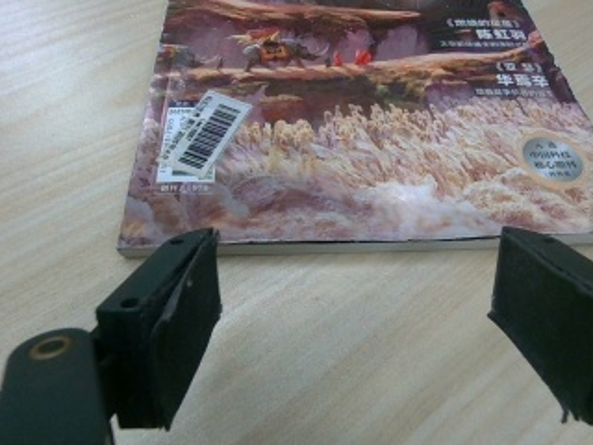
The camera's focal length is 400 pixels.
Operator: Please compute the straight-line distance between the surface at column 471, row 306 and the surface at column 536, row 58.
Robot: 13.6cm.
Operator: Which one's nearer, the surface at column 471, row 306 or the surface at column 149, row 95?
Robot: The surface at column 471, row 306.
Operator: Let me know the depth of the surface at column 215, row 97.
Robot: 16.9cm.
Operator: Check which of the surface at column 532, row 323 and the surface at column 328, row 264 is farther from the camera.
Robot: The surface at column 328, row 264.
